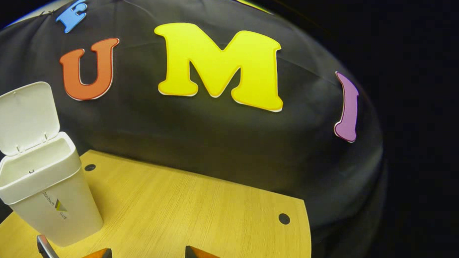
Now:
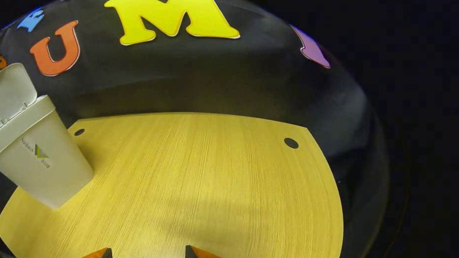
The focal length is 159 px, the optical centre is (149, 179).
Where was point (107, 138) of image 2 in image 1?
[119, 184]
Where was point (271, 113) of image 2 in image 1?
[277, 184]
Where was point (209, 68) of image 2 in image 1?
[236, 139]
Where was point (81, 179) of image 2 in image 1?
[90, 228]
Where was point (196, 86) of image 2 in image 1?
[216, 153]
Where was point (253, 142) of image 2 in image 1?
[252, 214]
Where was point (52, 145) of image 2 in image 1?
[72, 200]
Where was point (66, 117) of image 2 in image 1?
[80, 145]
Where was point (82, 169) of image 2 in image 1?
[93, 220]
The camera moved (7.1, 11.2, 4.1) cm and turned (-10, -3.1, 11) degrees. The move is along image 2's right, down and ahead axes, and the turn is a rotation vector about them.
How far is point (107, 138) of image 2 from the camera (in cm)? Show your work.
Same point in image 1: (119, 184)
Lens distortion: too large to triangulate
Depth: about 56.7 cm
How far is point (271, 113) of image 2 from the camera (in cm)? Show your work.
Same point in image 1: (277, 184)
Lens distortion: too large to triangulate
Depth: about 37.7 cm
